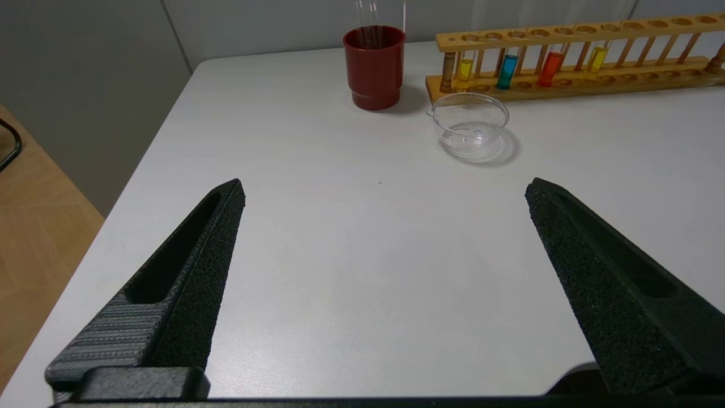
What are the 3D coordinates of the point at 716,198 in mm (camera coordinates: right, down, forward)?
(356, -3, 361)

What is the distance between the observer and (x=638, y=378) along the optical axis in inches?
2.86

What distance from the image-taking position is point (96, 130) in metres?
0.812

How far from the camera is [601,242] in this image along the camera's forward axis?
0.304ft

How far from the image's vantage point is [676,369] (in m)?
0.064

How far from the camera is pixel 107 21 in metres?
0.639

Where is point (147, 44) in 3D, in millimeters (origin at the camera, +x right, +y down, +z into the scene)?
(-391, -290, 670)

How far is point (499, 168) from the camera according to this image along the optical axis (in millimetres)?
414

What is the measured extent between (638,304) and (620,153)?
1.402 feet

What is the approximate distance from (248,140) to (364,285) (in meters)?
0.270

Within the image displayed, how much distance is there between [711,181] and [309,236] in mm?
420

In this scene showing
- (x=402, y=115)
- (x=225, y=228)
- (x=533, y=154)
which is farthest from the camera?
(x=402, y=115)

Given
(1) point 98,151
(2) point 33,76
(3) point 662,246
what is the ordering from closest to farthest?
(3) point 662,246 → (2) point 33,76 → (1) point 98,151

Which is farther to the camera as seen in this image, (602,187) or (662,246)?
(602,187)

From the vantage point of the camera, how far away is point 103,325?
69mm

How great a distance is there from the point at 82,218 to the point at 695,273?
6.452 feet

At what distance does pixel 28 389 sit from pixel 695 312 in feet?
1.325

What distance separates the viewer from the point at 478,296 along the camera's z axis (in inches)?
12.08

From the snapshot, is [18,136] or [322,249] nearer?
[322,249]

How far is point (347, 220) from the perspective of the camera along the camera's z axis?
1.235 feet

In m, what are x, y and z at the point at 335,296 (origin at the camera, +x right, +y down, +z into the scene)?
(-0.020, 0.082, 0.318)

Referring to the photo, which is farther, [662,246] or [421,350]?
[662,246]

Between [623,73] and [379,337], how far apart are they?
49.5cm
